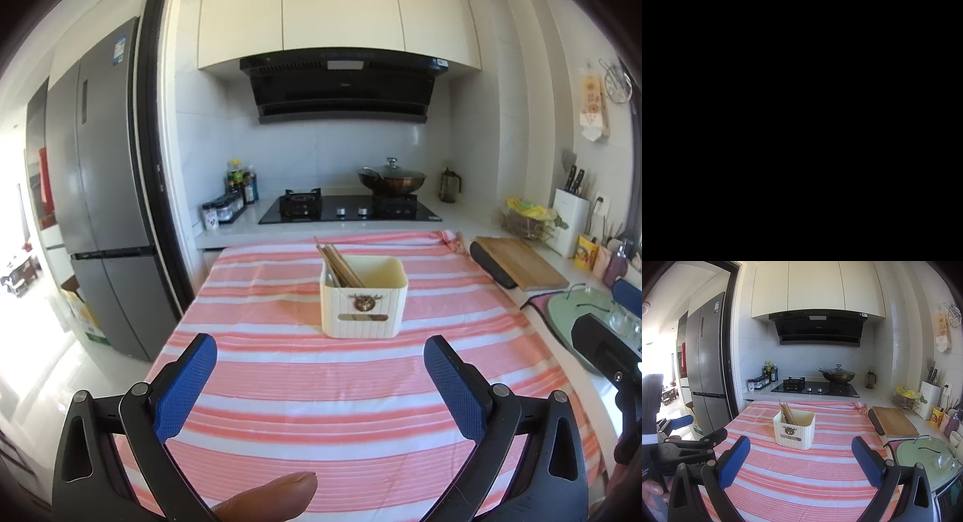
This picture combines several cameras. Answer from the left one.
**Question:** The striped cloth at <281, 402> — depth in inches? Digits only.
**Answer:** 14.1

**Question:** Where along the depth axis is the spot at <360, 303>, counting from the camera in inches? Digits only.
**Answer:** 17.1

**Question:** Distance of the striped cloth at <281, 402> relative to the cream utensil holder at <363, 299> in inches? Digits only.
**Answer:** 8.9

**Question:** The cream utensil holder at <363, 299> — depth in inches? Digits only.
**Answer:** 16.9

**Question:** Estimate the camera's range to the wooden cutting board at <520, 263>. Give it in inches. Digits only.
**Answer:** 21.6

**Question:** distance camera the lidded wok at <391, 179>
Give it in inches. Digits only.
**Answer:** 36.3

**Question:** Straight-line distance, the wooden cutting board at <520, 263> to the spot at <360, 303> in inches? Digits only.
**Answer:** 20.9

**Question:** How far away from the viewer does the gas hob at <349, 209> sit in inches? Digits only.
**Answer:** 41.9

